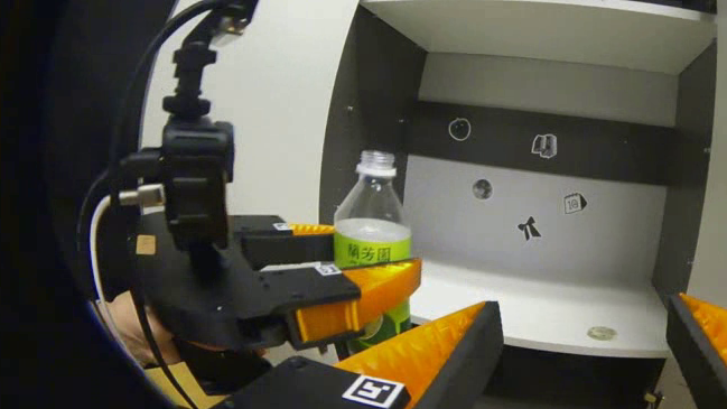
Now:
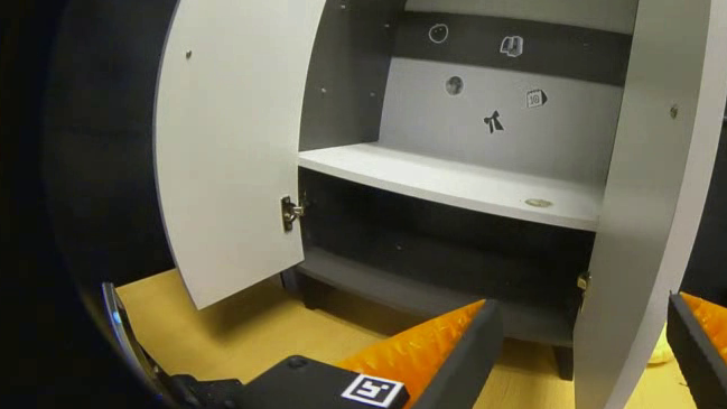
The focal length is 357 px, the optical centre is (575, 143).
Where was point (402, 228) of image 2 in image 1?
hidden
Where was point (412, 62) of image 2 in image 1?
[433, 161]
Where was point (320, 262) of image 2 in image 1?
hidden
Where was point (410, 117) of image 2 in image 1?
[436, 222]
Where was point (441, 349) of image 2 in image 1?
on the gripper
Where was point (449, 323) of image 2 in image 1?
on the gripper
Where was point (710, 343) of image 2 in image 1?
on the gripper
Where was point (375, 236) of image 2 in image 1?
hidden
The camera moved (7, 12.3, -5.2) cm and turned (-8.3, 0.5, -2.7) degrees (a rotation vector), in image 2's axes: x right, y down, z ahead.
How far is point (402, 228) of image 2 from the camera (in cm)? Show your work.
Match in image 1: hidden, so can't triangulate
Estimated depth ≈ 71.8 cm
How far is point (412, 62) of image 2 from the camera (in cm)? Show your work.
Match in image 1: (433, 161)
Lens distortion: too large to triangulate
Estimated depth ≈ 66.7 cm
